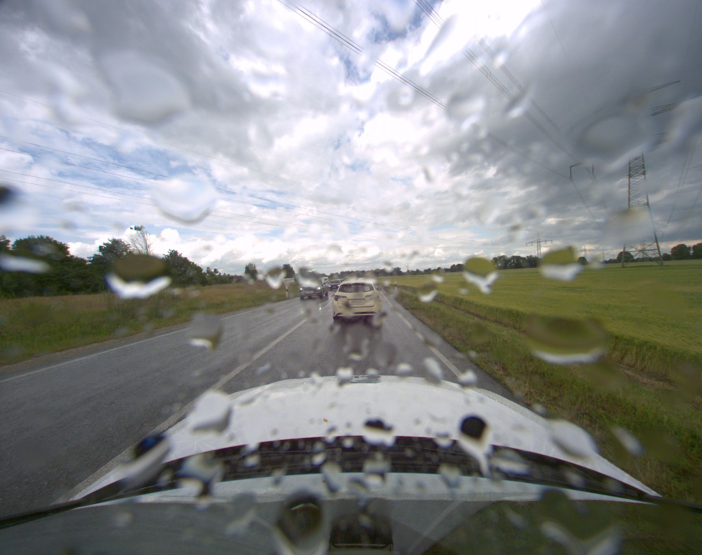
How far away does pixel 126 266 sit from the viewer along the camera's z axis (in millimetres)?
65880

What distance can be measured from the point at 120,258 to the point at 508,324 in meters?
84.5

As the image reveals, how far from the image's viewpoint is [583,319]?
8565mm

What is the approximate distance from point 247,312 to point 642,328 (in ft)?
47.0

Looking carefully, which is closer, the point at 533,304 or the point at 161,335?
the point at 161,335

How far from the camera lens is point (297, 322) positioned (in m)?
9.09

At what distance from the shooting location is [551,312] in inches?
396

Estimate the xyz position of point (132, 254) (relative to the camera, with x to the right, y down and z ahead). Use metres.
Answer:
(-58.25, -5.59, 68.50)

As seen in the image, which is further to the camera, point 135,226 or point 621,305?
point 135,226

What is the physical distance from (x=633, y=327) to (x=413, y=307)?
6813 mm

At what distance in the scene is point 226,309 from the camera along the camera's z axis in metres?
14.2

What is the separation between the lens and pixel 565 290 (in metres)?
22.0

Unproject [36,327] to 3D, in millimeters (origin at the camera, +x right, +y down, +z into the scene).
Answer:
(-3437, 549, 2826)

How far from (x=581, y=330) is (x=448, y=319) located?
11.7 feet

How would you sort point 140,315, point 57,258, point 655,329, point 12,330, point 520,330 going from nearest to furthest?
point 12,330, point 655,329, point 520,330, point 140,315, point 57,258

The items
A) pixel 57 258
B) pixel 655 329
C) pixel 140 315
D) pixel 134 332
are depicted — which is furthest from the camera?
pixel 57 258

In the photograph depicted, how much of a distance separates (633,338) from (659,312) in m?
6.41

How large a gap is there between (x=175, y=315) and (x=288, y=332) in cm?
837

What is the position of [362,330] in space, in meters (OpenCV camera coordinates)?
(0.21, 1.61, 7.91)

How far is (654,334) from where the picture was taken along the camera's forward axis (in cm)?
662

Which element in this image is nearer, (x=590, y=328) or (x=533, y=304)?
(x=590, y=328)

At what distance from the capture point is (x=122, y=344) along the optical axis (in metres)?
6.46

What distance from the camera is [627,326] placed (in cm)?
765
